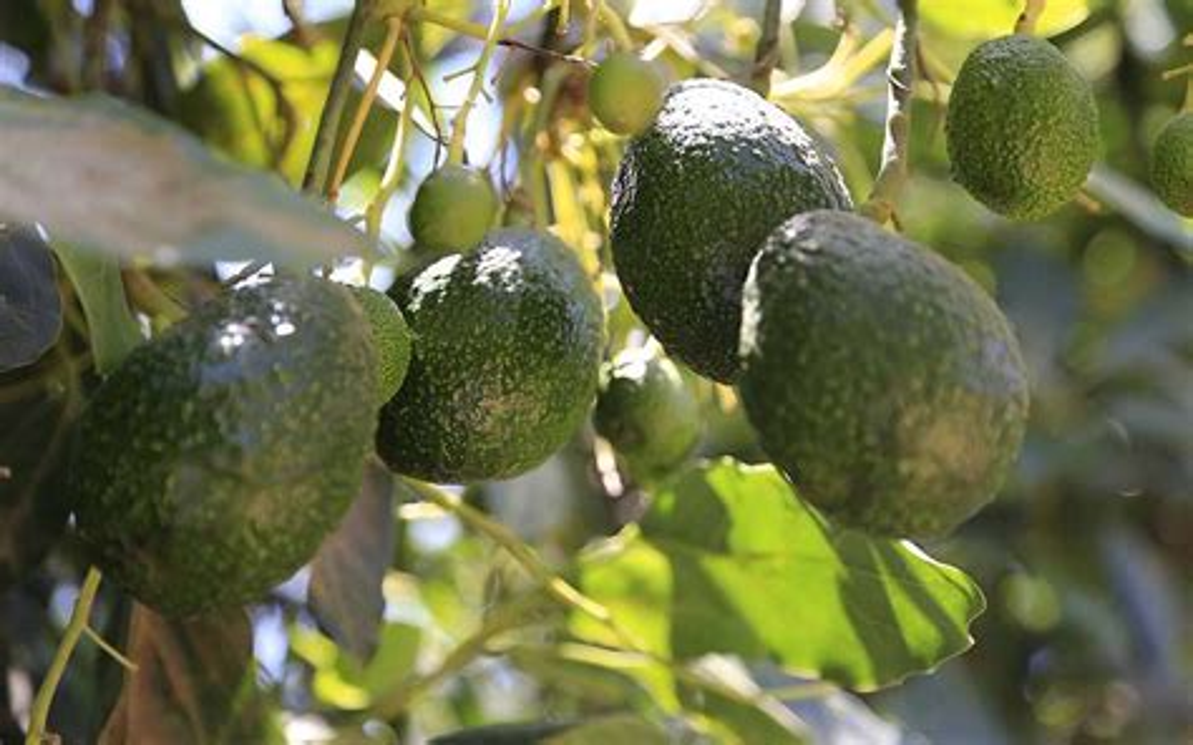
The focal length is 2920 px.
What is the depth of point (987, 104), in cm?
78.6
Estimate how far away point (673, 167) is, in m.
0.774
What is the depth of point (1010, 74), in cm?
78.6
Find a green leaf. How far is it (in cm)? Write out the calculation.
Pixel: (773, 582)
Edge pixels: (587, 552), (980, 612)
Span in the image = √((980 − 587)² + (612 − 552)²) = 398 px
True span ≈ 13.1 cm
Distance = focal length × true span / span in the image = 2920 × 13.1 / 398 = 96.1 cm
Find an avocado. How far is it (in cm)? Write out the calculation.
Pixel: (227, 446)
Edge pixels: (117, 582), (348, 293)
Span in the image = √((348 − 117)² + (582 − 293)²) = 370 px
True span ≈ 8.6 cm
Distance = focal length × true span / span in the image = 2920 × 8.6 / 370 = 67.9 cm
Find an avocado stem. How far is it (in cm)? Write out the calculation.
Pixel: (366, 104)
Edge pixels: (328, 200), (398, 16)
Span in the image = √((398 − 328)² + (200 − 16)²) = 197 px
True span ≈ 5.6 cm
Distance = focal length × true span / span in the image = 2920 × 5.6 / 197 = 83.0 cm
